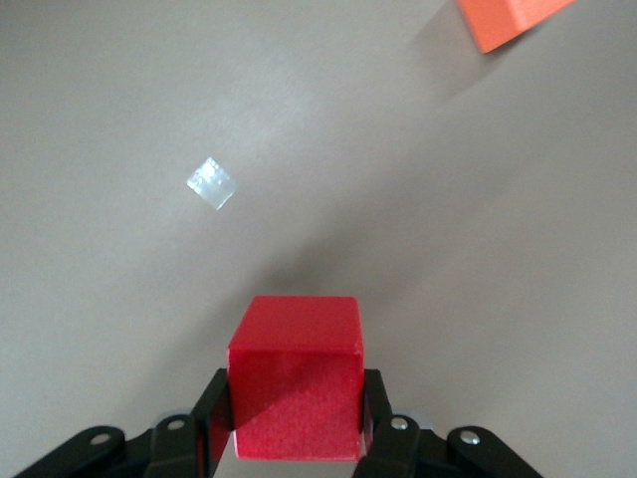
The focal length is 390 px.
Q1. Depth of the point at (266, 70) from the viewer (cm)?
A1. Roughly 26.9 centimeters.

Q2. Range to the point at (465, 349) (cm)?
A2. The depth is 32.7 centimeters.

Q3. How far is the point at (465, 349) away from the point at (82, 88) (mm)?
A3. Around 349 millimeters.

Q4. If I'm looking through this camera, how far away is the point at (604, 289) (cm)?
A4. About 33.7 centimeters from the camera.

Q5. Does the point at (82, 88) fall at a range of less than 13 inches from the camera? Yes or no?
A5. Yes.

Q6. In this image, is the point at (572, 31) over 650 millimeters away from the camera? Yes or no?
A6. No.

